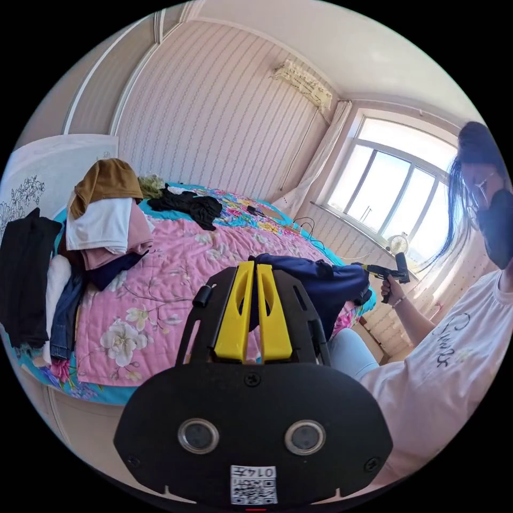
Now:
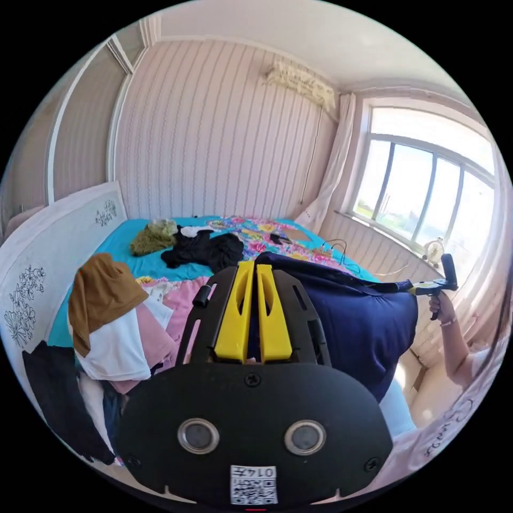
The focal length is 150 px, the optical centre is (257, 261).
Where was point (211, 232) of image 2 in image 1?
[195, 194]
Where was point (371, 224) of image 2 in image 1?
[342, 217]
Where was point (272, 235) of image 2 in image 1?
[248, 208]
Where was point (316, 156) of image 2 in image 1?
[302, 151]
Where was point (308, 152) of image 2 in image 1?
[295, 145]
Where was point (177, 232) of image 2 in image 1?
[164, 188]
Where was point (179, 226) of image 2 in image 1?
[167, 184]
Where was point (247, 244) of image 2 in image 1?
[225, 208]
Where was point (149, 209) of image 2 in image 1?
[140, 168]
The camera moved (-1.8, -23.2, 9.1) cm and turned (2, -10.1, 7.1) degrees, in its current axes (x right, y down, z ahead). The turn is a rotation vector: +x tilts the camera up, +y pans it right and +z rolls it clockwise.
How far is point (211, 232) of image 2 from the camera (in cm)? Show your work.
Match in image 1: (195, 194)
Lens distortion: too large to triangulate
Estimated depth ≈ 111.2 cm
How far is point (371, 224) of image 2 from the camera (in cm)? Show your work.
Match in image 1: (342, 217)
Lens distortion: too large to triangulate
Estimated depth ≈ 139.7 cm
